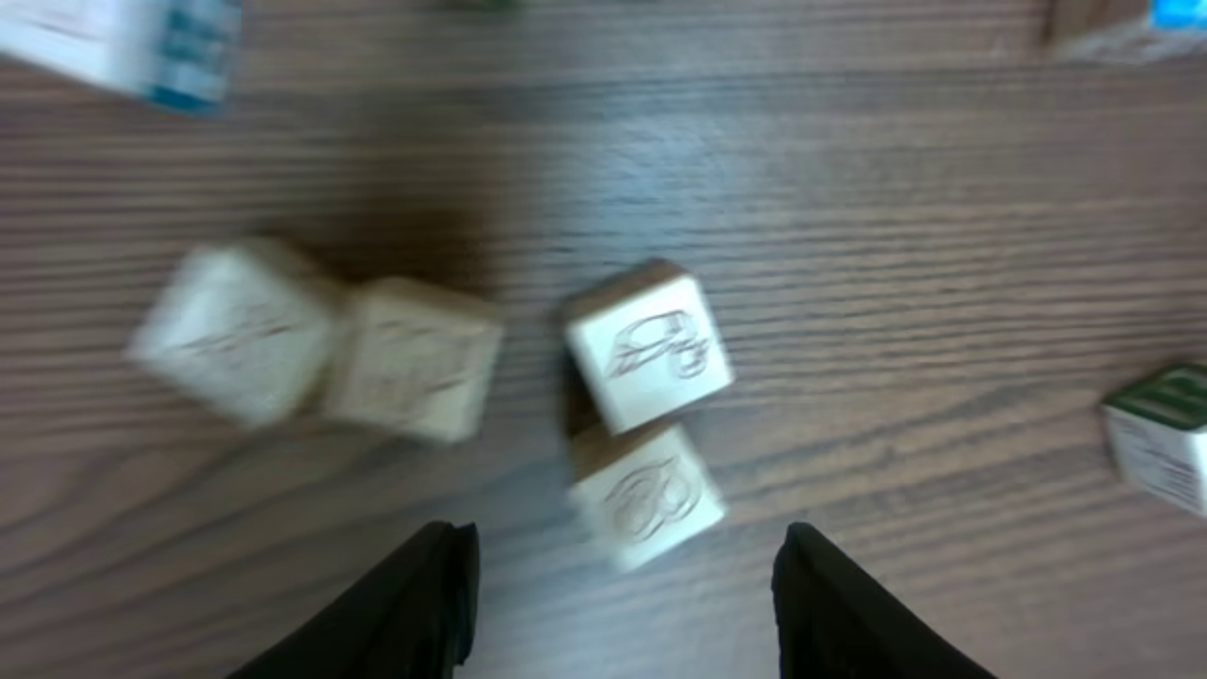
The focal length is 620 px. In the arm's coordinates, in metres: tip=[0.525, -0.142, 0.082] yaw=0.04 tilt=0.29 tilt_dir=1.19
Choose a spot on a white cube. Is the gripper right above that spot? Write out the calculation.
White cube: pixel (644, 493)
Where the gripper would land: (567, 404)
Gap right in the picture ≈ 0.016 m
Gap up in the picture ≈ -0.014 m
Picture right, in the arm's axes = (cos(yaw), sin(yaw)) = (cos(0.04), sin(0.04)) = (0.999, 0.040)
Picture up, in the arm's axes = (-sin(yaw), cos(yaw)) = (-0.040, 0.999)
Move = gap right × picture right + gap up × picture up = 0.016 × (0.999, 0.040) + (-0.014) × (-0.040, 0.999) = (0.017, -0.013) m
Target = tip + move = (0.525, -0.142) + (0.017, -0.013) = (0.542, -0.155) m
Length of the move = √(0.017² + (-0.013)²) = 0.021 m
Lined up (within 0.02 m)? 0.021 ≥ 0.02, so no
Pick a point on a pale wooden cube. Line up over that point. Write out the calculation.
Pale wooden cube: pixel (425, 332)
Where the gripper would land: (567, 404)
Gap right in the picture ≈ -0.033 m
Gap up in the picture ≈ 0.027 m
Picture right, in the arm's axes = (cos(yaw), sin(yaw)) = (cos(0.04), sin(0.04)) = (0.999, 0.040)
Picture up, in the arm's axes = (-sin(yaw), cos(yaw)) = (-0.040, 0.999)
Move = gap right × picture right + gap up × picture up = -0.033 × (0.999, 0.040) + 0.027 × (-0.040, 0.999) = (-0.034, 0.026) m
Target = tip + move = (0.525, -0.142) + (-0.034, 0.026) = (0.491, -0.116) m
Length of the move = √((-0.034)² + 0.026²) = 0.043 m
Already lined up (within 0.02 m)? 0.043 ≥ 0.02, so no
